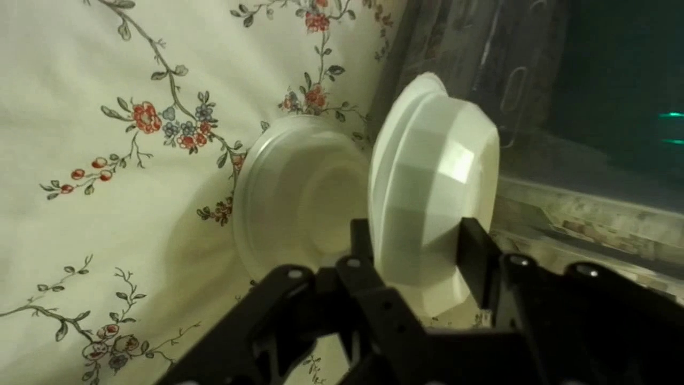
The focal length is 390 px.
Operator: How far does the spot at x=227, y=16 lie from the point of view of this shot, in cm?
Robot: around 22.4 centimeters
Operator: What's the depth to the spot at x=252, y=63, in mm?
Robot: around 240 millimeters
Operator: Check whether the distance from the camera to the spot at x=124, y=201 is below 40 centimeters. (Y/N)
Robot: Y
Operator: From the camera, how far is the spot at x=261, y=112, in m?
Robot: around 0.250 meters
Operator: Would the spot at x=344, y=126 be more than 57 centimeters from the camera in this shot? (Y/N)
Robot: N
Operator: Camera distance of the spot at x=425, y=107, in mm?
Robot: around 181 millimeters
